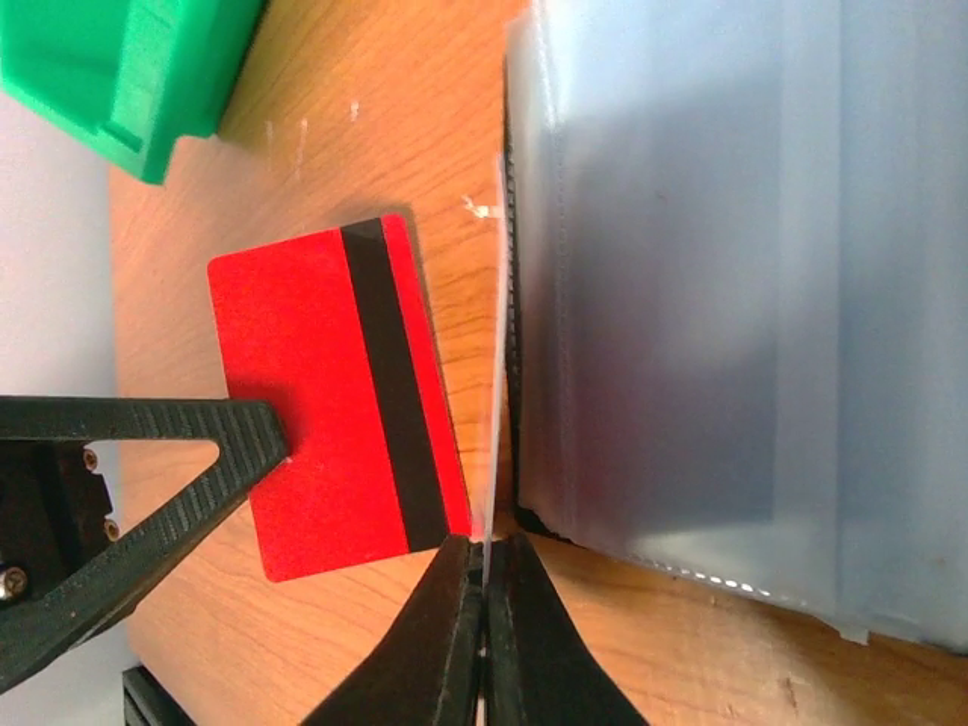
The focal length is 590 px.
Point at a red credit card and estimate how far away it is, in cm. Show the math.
Location: (321, 313)
Endpoints: (302, 238), (371, 560)
Size in the image = sqrt((371 - 302)^2 + (560 - 238)^2) = 329 px
Actual size: about 8.3 cm
Distance = focal length * actual size / size in the image = 590 * 8.3 / 329 = 14.9 cm
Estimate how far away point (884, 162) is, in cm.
6.8
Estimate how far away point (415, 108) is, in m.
0.157
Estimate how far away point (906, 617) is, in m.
0.067
